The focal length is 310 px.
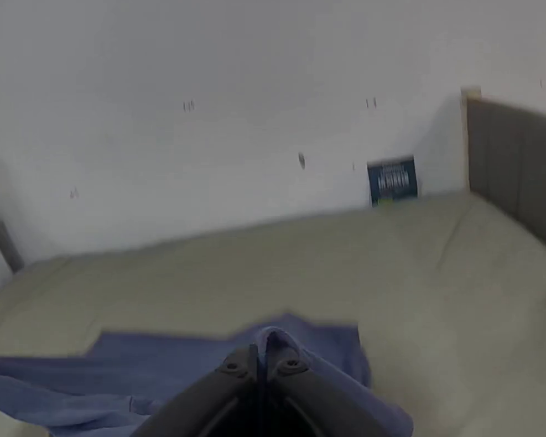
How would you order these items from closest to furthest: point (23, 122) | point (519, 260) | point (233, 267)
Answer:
1. point (519, 260)
2. point (233, 267)
3. point (23, 122)

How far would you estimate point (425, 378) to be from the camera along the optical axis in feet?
1.344

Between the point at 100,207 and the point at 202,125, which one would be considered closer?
the point at 202,125

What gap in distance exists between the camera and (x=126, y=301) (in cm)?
80.8

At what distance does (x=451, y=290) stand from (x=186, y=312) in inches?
23.26

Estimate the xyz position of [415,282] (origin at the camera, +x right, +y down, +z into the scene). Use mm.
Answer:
(302, 135, 613)

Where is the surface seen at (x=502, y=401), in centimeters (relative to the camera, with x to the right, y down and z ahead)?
(33.2, 26.2, 32.3)

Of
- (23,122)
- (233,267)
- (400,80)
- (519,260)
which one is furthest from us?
(23,122)

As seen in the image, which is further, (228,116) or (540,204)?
(228,116)

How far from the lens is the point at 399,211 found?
0.938m

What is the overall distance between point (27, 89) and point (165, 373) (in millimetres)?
1293

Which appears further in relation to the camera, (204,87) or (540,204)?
(204,87)

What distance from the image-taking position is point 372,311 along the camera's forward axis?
22.79 inches

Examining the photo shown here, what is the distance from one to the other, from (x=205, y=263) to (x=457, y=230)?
0.716m

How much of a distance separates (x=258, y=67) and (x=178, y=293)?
0.743 m

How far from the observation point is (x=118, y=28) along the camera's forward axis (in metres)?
0.907

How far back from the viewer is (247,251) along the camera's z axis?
0.934m

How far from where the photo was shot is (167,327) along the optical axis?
0.673m

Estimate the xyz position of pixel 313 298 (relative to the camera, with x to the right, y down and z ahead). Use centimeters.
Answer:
(8.8, 17.3, 66.2)

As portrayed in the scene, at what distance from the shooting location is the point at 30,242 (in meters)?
1.333

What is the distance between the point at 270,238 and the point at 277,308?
1.141 feet

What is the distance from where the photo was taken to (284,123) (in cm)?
103.1

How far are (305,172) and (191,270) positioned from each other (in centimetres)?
51.6
